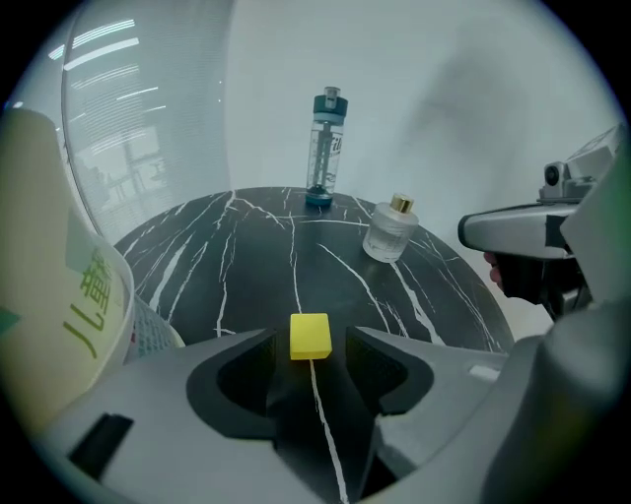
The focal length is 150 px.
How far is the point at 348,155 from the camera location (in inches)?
20.12

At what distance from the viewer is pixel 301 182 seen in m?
0.704

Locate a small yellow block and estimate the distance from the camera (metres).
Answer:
(309, 336), 0.091 metres

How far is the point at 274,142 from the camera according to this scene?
2.274 ft

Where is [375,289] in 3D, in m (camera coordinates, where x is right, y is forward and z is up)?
(0.077, 0.178, -0.046)

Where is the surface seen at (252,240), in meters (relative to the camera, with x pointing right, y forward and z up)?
(-0.098, 0.227, 0.021)

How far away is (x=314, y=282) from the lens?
7.04 inches

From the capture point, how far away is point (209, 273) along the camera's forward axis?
16.8cm

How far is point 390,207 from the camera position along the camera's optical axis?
0.189 m

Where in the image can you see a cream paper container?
(68, 315)

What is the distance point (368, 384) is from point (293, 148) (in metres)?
0.835

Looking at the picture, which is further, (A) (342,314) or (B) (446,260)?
(B) (446,260)

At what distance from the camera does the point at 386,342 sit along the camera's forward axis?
6.5 centimetres

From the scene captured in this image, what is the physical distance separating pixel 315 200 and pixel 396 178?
1.023 feet

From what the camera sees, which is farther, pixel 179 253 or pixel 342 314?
pixel 179 253

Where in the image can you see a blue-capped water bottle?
(325, 149)

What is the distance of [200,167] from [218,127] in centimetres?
29.8

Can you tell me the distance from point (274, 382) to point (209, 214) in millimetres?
333

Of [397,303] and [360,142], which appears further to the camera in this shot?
[360,142]

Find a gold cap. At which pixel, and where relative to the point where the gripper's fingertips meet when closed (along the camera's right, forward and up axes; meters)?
(401, 203), offset (0.109, 0.066, 0.121)

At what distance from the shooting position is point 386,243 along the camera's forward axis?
0.203m
